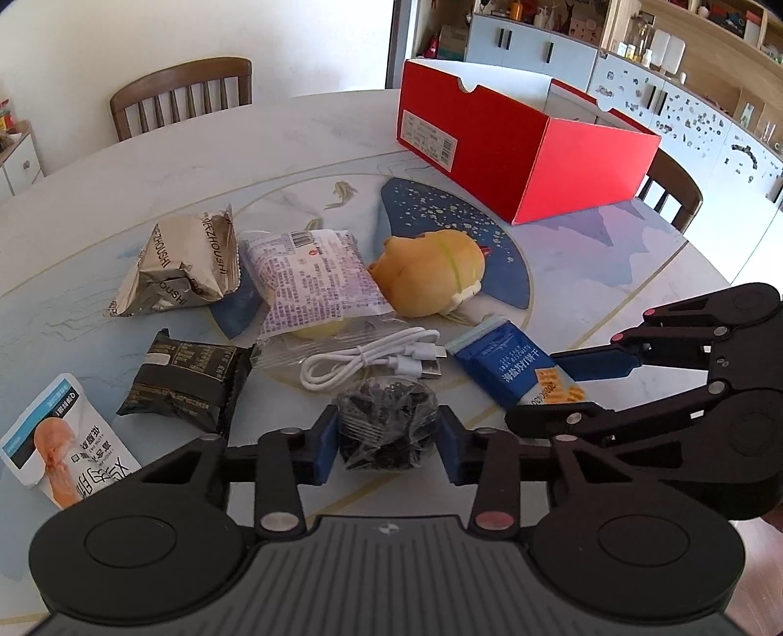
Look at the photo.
Width across the white snack pouch @ (313, 279), please. Roughly is fine. -> 2 inches.
what's the real distance the red box @ (520, 140) to the white snack pouch @ (313, 279)
Roughly is fine. -> 8 inches.
Which lies at the greater depth: the white snack pouch @ (313, 279) or the red box @ (520, 140)? -> The red box.
